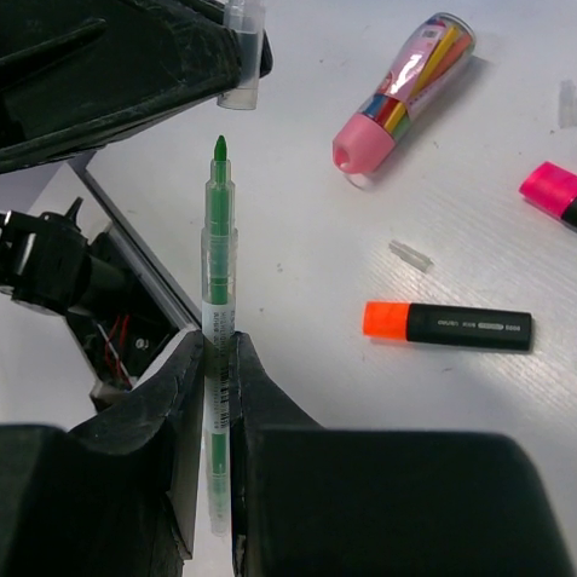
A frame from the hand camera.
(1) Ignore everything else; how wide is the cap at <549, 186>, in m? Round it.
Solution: 0.03 m.
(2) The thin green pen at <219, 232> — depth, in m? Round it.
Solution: 0.13 m.
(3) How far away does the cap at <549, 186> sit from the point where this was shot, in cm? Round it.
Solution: 30 cm.
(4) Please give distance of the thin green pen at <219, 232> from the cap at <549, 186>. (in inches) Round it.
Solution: 11 in.
